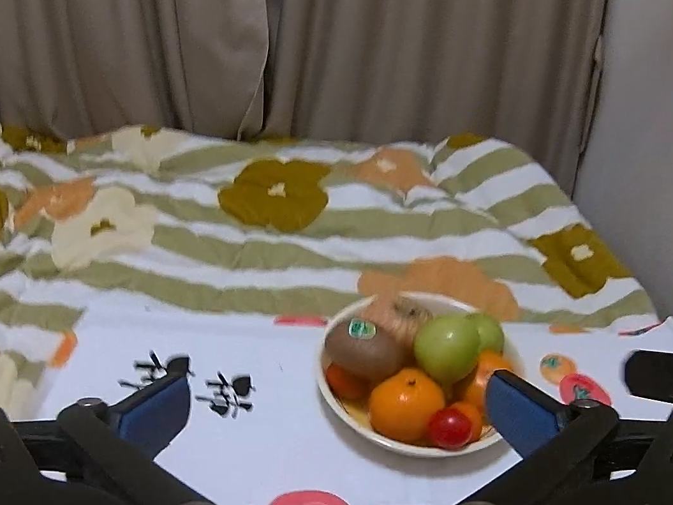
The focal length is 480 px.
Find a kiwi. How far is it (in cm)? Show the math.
Position in the image: (363, 348)
Endpoints: (332, 328), (396, 371)
Apparent size = sqrt((396 - 332)**2 + (371 - 328)**2) = 77 px
True size ~ 6.3 cm
Distance = focal length * true size / apparent size = 480 * 6.3 / 77 = 39.3 cm
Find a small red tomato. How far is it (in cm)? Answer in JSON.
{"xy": [448, 429], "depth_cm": 33.8}
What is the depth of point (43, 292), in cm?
80.8
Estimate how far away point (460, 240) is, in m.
0.946
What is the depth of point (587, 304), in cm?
81.9
